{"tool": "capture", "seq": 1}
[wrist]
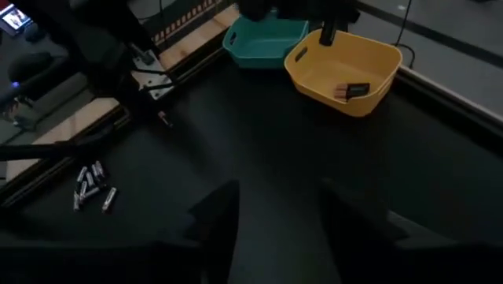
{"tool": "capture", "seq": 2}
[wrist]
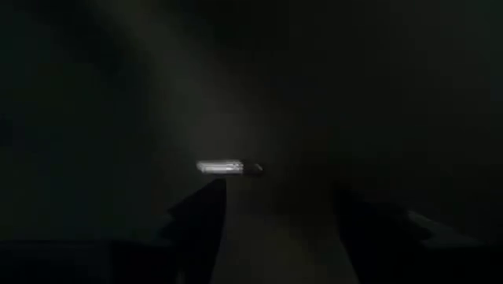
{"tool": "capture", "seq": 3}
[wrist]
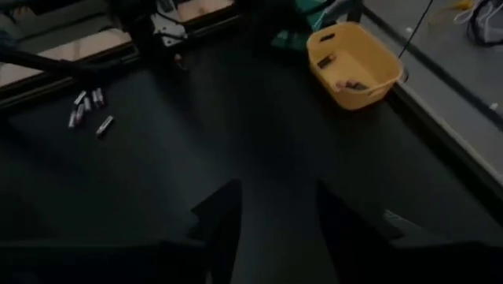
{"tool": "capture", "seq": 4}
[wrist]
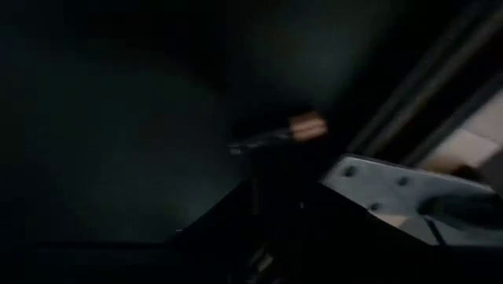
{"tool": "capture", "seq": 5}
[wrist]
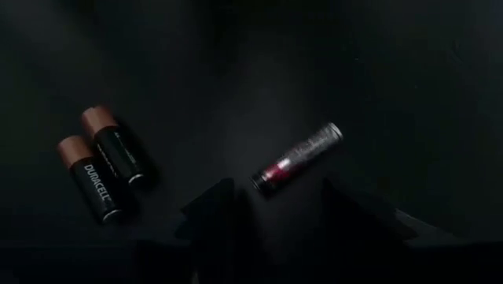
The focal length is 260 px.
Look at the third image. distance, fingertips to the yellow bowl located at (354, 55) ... 45 cm
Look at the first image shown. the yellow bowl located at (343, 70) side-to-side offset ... right 14 cm
